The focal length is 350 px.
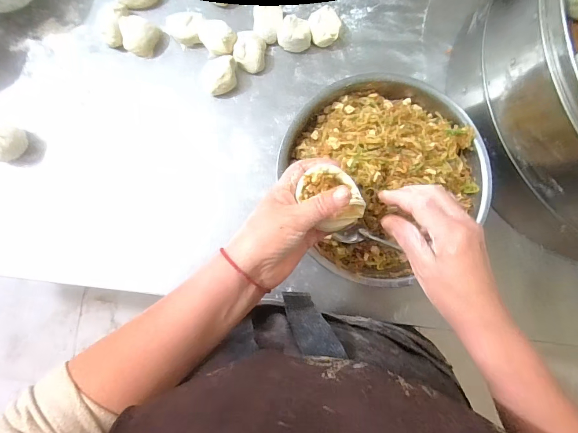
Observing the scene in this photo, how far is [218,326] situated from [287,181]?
14.5 cm

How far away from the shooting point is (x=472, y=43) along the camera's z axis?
467mm

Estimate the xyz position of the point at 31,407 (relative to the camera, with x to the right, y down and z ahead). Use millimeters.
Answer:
(-186, 139, 257)

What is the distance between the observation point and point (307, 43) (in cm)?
51.0

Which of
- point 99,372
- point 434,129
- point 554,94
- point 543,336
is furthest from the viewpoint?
point 543,336

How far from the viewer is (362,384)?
0.209 metres

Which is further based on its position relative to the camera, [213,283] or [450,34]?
[450,34]

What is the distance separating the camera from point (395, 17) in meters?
0.534

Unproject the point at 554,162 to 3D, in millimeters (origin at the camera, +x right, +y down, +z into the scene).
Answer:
(286, -58, 373)

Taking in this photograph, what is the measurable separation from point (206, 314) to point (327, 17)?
444 mm

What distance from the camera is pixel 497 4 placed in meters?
0.417

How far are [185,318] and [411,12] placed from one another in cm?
54.5

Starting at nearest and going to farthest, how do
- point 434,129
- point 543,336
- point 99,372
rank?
point 99,372, point 434,129, point 543,336

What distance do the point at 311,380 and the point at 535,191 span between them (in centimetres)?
37.6

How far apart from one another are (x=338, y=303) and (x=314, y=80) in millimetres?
329

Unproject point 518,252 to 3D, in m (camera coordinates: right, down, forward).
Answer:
(0.341, 0.054, 0.516)

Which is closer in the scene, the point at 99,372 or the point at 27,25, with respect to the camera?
the point at 99,372

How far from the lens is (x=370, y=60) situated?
1.713 ft

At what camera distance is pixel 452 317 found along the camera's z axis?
11.37 inches

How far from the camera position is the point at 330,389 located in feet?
0.658

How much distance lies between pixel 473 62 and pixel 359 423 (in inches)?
18.21

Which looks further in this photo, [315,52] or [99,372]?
[315,52]

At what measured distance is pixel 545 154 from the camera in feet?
1.240
